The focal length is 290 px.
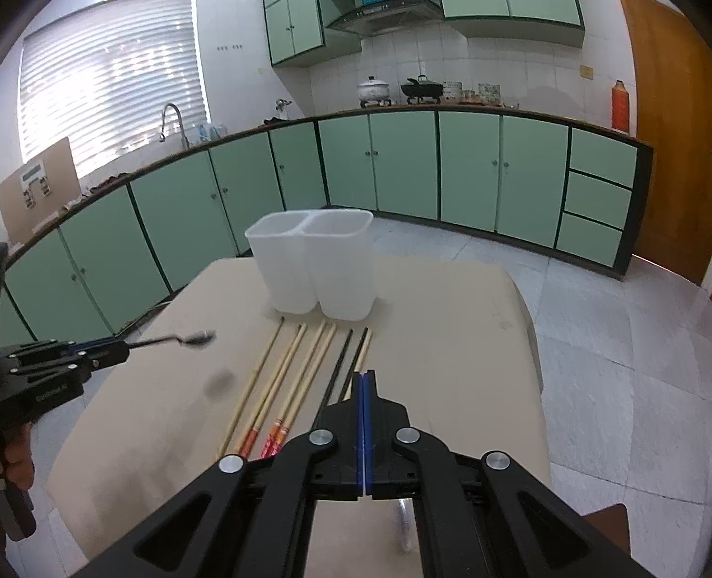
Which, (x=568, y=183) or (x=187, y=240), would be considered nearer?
(x=568, y=183)

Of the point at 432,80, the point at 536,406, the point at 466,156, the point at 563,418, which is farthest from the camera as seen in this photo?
the point at 432,80

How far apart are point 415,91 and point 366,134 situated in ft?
1.460

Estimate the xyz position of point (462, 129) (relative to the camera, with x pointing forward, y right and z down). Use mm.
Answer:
(1325, 574, -878)

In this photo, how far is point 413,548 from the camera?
5.61 inches

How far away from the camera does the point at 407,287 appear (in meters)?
0.412

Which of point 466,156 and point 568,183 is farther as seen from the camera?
point 466,156

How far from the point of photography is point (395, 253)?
1.570 m

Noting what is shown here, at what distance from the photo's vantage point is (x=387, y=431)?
0.272 feet

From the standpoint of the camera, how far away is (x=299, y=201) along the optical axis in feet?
6.648

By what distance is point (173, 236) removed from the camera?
1.344m

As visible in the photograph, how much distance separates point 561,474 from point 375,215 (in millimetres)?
1906

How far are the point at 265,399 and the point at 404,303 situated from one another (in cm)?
21.5

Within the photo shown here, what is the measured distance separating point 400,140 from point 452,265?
1457mm

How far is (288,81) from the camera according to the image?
2.114 m

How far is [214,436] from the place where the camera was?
24.0 cm

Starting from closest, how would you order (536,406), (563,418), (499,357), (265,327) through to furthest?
(536,406)
(499,357)
(265,327)
(563,418)

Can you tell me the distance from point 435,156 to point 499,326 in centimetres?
148.7

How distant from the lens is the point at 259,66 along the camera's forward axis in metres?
1.835

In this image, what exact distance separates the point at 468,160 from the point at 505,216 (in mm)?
380

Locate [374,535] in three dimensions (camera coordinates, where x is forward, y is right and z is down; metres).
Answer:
(0.156, 0.013, 0.182)

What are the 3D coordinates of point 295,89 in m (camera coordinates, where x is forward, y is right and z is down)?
(2.207, -0.576, -1.882)

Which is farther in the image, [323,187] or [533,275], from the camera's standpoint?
[323,187]
